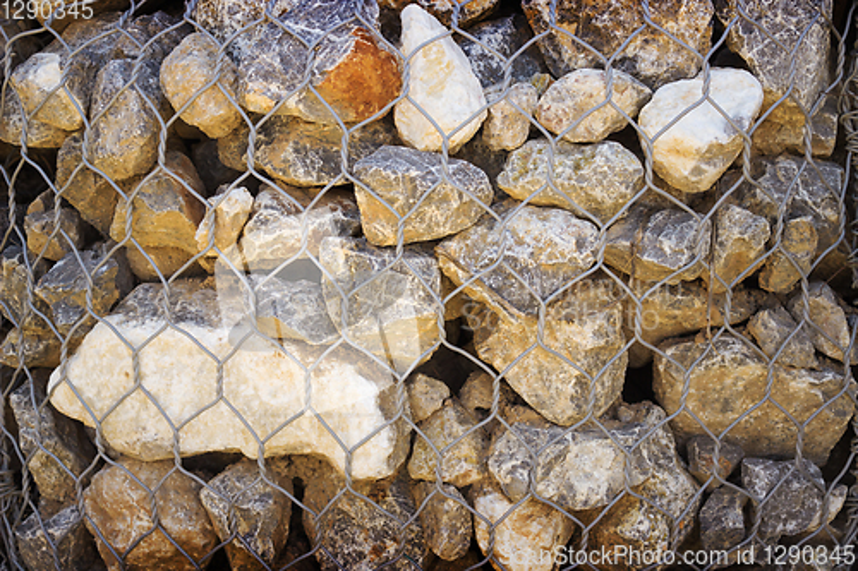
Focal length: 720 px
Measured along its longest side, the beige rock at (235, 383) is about 0.313 meters.
